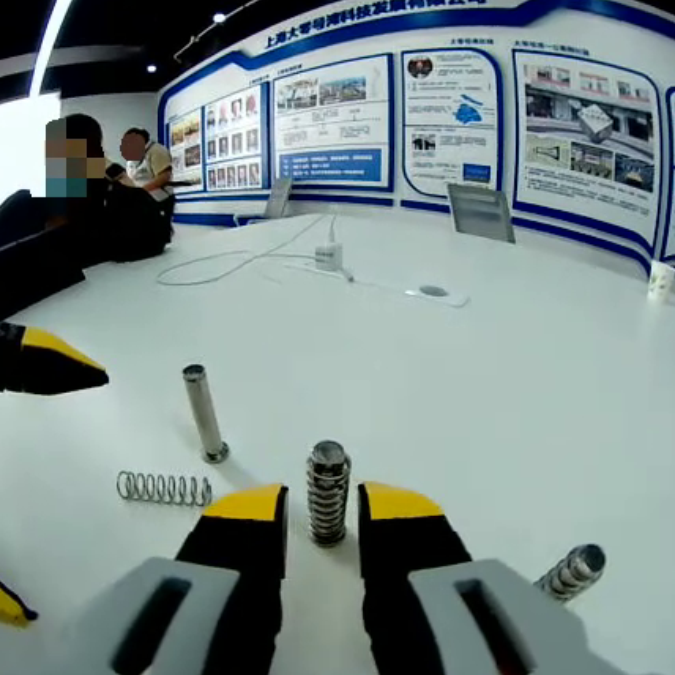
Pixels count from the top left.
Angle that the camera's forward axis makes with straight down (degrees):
62°
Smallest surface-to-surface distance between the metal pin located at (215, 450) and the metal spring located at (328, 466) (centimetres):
7.0 cm
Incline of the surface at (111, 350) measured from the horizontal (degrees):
0°
